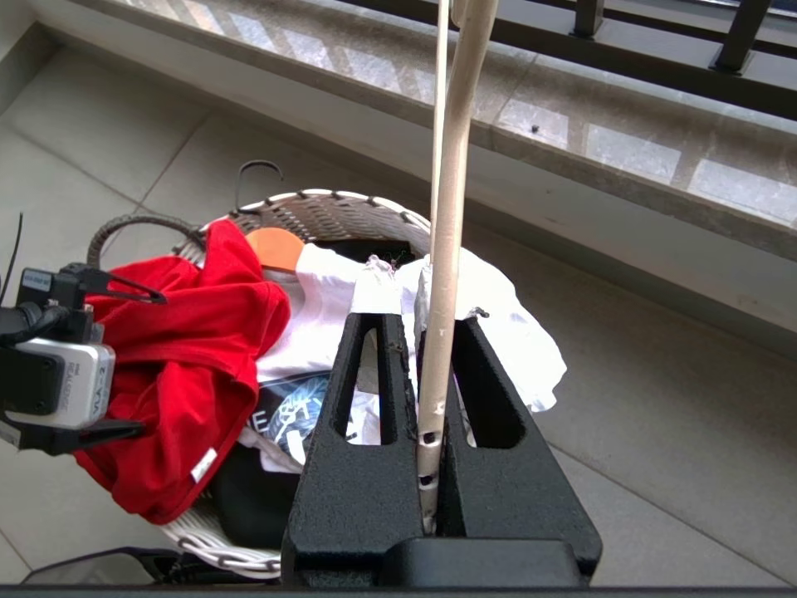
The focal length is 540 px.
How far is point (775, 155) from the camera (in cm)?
46.1
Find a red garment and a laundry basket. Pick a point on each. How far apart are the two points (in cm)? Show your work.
Red garment: pixel (187, 343), depth ≈ 43.3 cm
Laundry basket: pixel (323, 214), depth ≈ 53.9 cm
Offset across the image ≈ 15.7 cm
Depth offset = 53.9 − 43.3 = 10.6 cm
Distance = √(offset across the image² + depth offset²) = √(15.7² + 10.6²) = 18.9 cm
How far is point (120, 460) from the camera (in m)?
0.401
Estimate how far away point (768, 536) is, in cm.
58.9
